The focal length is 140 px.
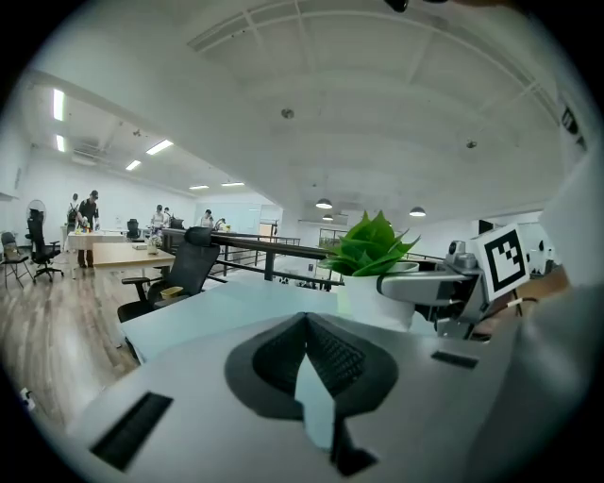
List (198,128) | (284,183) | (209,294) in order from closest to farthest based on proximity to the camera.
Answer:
(209,294) → (198,128) → (284,183)

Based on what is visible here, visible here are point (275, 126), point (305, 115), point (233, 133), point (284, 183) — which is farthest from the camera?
point (284, 183)

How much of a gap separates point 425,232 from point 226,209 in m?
8.666

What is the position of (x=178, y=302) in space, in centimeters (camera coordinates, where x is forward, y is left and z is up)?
(46.5, 51.6, -25.2)

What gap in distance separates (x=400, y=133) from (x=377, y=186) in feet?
8.600

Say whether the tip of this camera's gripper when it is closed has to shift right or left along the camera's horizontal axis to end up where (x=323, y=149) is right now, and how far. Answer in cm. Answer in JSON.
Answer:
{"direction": "right", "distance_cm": 59.7}

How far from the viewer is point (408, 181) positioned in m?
3.898

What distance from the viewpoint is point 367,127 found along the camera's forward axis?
241.2cm

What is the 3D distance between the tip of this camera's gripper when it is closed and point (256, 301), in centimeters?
62.2

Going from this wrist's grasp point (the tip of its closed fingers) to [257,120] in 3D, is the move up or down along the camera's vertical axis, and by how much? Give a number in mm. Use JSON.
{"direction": "up", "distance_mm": 2676}

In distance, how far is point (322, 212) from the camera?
24.727ft

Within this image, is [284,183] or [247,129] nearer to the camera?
[247,129]

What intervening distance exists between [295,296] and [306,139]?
3805mm

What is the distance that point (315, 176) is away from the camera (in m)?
5.031

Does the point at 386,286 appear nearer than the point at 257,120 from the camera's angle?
Yes

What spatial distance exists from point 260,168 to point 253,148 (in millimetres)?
557

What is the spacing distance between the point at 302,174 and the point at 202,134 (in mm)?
3865

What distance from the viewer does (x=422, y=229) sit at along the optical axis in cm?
508.7

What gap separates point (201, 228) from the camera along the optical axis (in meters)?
1.110

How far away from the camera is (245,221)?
18.846 ft

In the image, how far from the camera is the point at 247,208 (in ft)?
19.074

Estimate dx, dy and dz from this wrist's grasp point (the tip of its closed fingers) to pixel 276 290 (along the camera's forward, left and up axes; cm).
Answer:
(71.6, 16.0, -23.2)

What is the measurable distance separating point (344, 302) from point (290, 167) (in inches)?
196.85

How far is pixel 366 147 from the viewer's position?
3.060 m

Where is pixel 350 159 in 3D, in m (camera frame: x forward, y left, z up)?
(3.721, -1.450, 2.448)

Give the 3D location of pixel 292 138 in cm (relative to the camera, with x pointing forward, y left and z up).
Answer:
(318.3, 23.7, 270.5)

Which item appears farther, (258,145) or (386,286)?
(258,145)
